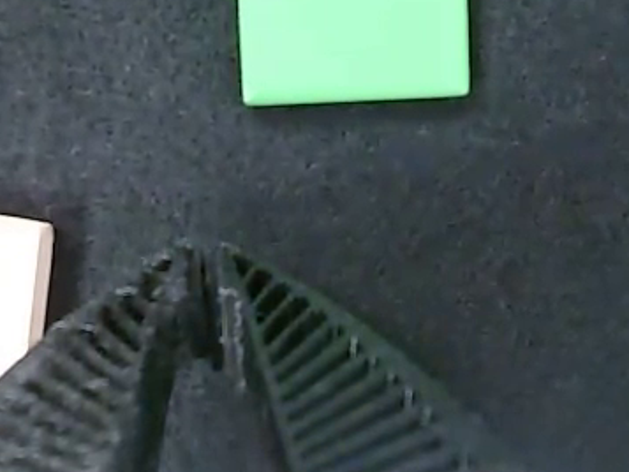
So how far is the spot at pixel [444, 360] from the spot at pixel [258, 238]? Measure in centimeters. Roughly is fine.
4 cm
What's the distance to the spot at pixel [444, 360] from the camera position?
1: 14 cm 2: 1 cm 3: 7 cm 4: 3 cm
1
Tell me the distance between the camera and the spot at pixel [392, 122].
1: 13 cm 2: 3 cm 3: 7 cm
1
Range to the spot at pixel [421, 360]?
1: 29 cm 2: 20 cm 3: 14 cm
3
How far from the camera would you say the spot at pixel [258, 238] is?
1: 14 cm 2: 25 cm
1
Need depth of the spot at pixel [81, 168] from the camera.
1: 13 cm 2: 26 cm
1
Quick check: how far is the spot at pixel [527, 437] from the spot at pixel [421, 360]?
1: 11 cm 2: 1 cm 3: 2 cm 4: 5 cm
3
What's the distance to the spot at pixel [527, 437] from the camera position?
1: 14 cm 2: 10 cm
1
